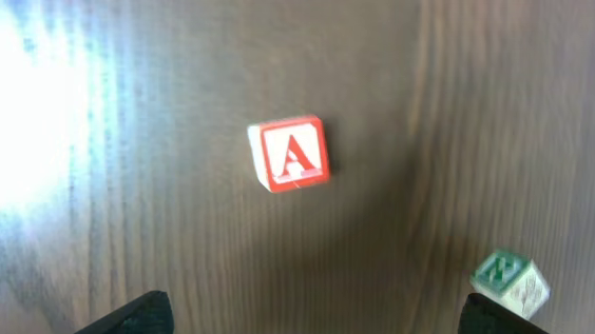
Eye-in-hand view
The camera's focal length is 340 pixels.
Input: Compared with the cube @ <507, 279>, which side edge of the frame is the bright glare @ <30, 89> closer to, right or left?
Output: Left
Input: Do you agree or disagree: the gripper isn't to the left of the cube @ <507, 279> in the wrist camera image.
Output: Disagree
Input: Considering only the bright glare @ <30, 89> and the cube @ <507, 279>, is the cube @ <507, 279> in the foreground or the background?
Output: The background
Input: Should the photographer's focus distance for the cube @ <507, 279> be set nearer or farther compared with that for the bright glare @ <30, 89>?
Output: Farther
Input: To list the bright glare @ <30, 89> ahead of the block @ <287, 142> when naming things across the image from one edge to the other, which edge, left or right, do you begin at?
Output: Left
